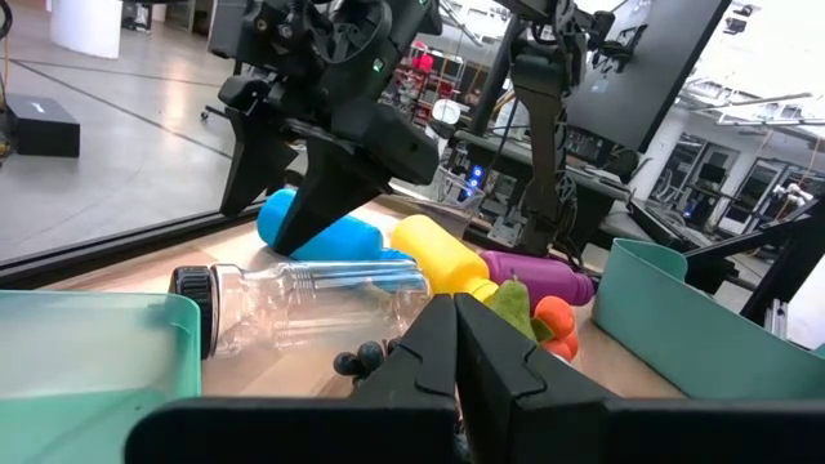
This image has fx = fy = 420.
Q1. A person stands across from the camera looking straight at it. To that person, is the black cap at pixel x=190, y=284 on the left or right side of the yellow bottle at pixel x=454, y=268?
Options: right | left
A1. right

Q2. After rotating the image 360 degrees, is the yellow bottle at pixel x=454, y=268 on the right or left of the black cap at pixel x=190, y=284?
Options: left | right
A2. right

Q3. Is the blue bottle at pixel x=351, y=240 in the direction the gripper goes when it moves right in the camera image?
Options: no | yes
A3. no

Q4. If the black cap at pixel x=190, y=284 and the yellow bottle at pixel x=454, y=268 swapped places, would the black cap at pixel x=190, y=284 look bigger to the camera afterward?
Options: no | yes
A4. no

